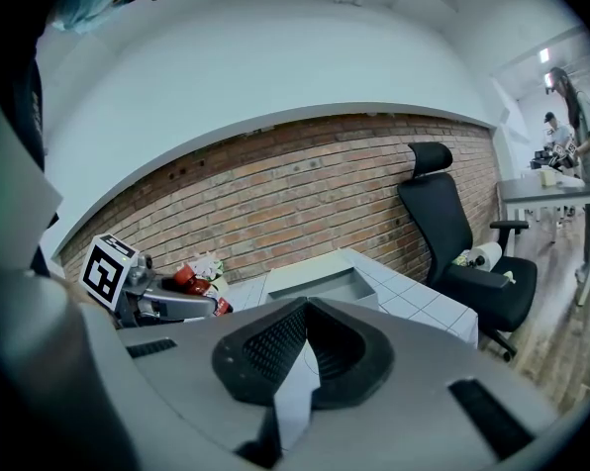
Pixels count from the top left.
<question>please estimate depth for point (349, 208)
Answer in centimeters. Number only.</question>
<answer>73</answer>
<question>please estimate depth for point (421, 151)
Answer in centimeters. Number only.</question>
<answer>53</answer>
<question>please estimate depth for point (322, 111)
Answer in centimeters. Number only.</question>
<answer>57</answer>
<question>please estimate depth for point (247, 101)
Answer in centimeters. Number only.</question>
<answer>50</answer>
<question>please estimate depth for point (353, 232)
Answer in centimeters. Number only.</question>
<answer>74</answer>
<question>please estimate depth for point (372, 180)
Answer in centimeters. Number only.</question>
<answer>71</answer>
